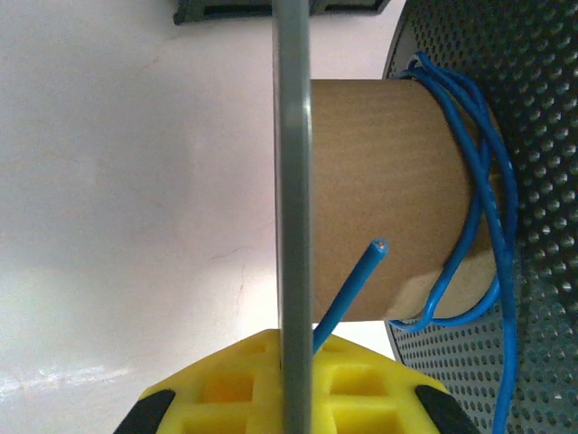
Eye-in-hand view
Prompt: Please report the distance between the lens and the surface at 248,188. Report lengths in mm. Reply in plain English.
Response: Relative to the camera, the surface at 248,188 sits at a depth of 304 millimetres.

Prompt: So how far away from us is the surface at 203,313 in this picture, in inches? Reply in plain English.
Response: Relative to the camera, the surface at 203,313 sits at a depth of 11.2 inches.

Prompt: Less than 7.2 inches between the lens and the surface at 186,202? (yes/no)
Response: no

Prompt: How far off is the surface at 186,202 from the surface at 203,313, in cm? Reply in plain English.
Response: The distance separating the surface at 203,313 and the surface at 186,202 is roughly 9.2 centimetres.

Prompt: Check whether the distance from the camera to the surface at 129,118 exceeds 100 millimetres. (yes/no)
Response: yes

